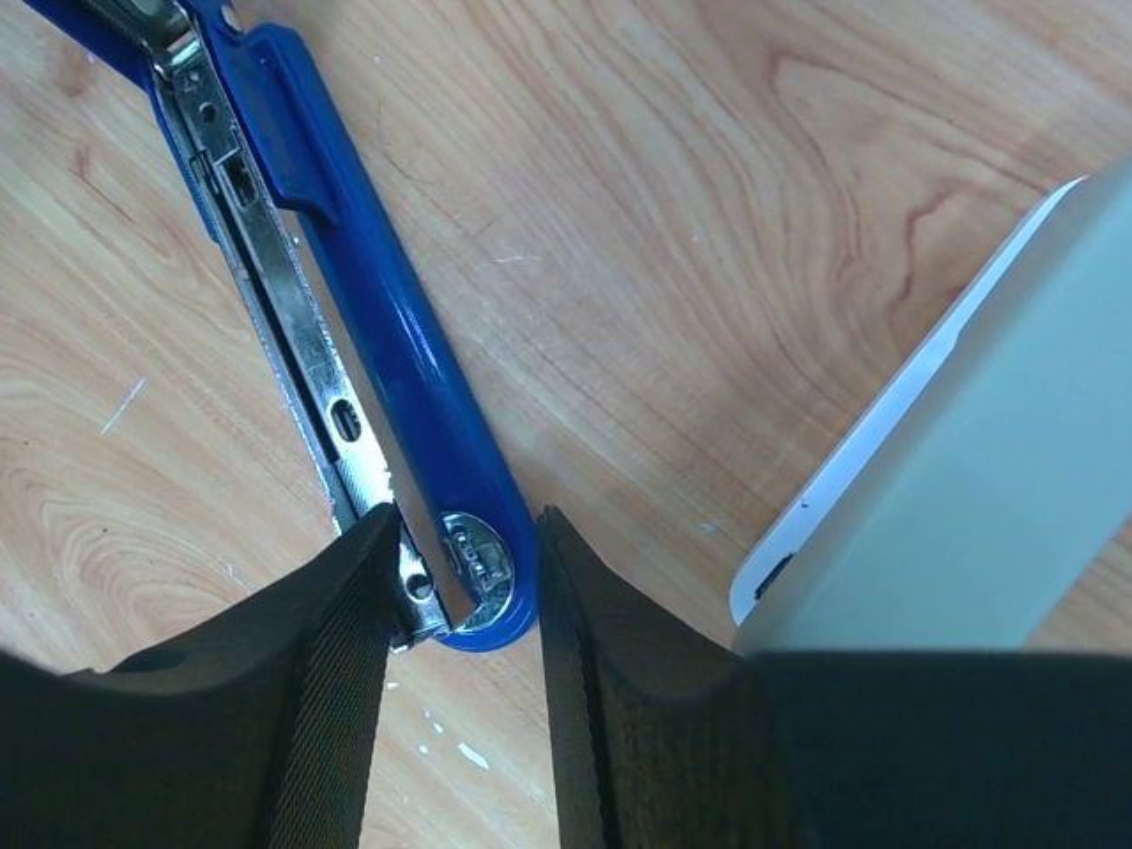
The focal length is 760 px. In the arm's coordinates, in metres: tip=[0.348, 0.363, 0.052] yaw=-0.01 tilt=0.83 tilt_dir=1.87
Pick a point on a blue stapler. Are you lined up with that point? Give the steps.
Blue stapler: pixel (381, 405)
Going straight down, the gripper lands at: (498, 502)
Error right in the picture: about -0.023 m
Error up in the picture: about 0.021 m
Picture right, in the arm's axes = (cos(yaw), sin(yaw)) = (cos(-0.01), sin(-0.01)) = (1.000, -0.010)
Picture up, in the arm's axes = (-sin(yaw), cos(yaw)) = (0.010, 1.000)
Move = error right * picture right + error up * picture up = -0.023 * (1.000, -0.010) + 0.021 * (0.010, 1.000) = (-0.023, 0.021) m
New position = tip + move = (0.348, 0.363) + (-0.023, 0.021) = (0.325, 0.384) m
Length of the move = sqrt((-0.023)^2 + 0.021^2) = 0.031 m
Lined up (within 0.02 m)? 0.031 >= 0.02, so no
